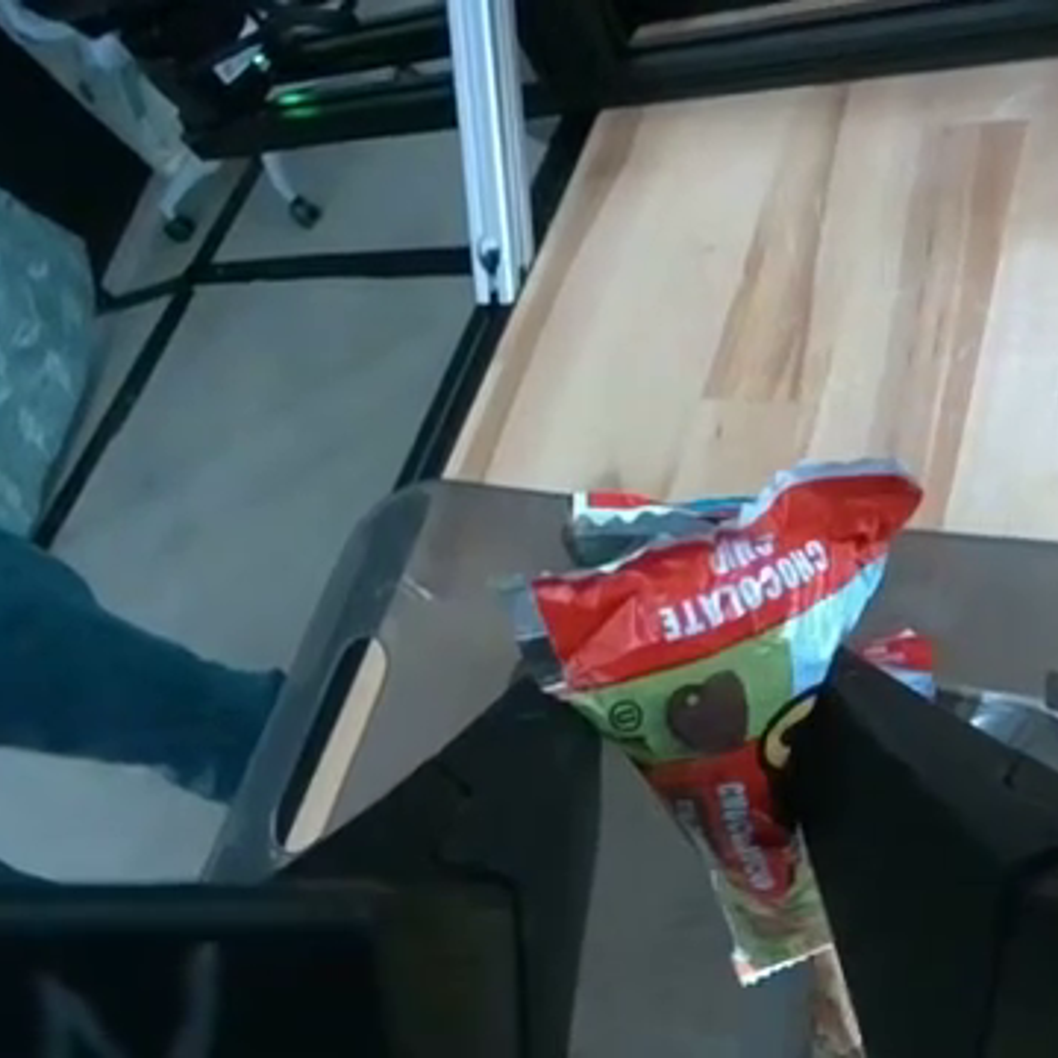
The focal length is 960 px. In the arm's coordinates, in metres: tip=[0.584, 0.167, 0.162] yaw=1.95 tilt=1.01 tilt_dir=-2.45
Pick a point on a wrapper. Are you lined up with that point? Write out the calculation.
Wrapper: pixel (697, 756)
Spot straight below the gripper: (712, 685)
Gap right in the picture ≈ 0.002 m
Gap up in the picture ≈ -0.012 m
Picture right, in the arm's axes = (cos(yaw), sin(yaw)) = (cos(1.95), sin(1.95)) = (-0.370, 0.929)
Picture up, in the arm's axes = (-sin(yaw), cos(yaw)) = (-0.929, -0.370)
Move = gap right * picture right + gap up * picture up = 0.002 * (-0.370, 0.929) + (-0.012) * (-0.929, -0.370) = (0.010, 0.006) m
Target = tip + move = (0.584, 0.167) + (0.010, 0.006) = (0.594, 0.173) m
Distance to move = sqrt(0.010^2 + 0.006^2) = 0.012 m
Lined up (within 0.02 m)? 0.012 < 0.02, so yes
